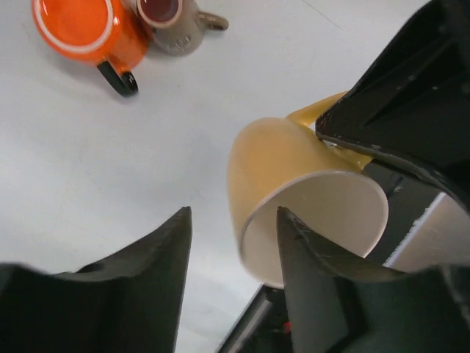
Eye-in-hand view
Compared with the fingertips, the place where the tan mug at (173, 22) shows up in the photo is higher.
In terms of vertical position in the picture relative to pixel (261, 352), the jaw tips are further up.
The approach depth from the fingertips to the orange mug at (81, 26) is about 19.5 centimeters.
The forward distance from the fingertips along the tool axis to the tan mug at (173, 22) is 19.6 centimeters.
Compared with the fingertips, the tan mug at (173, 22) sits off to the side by 5.6 centimeters to the left.
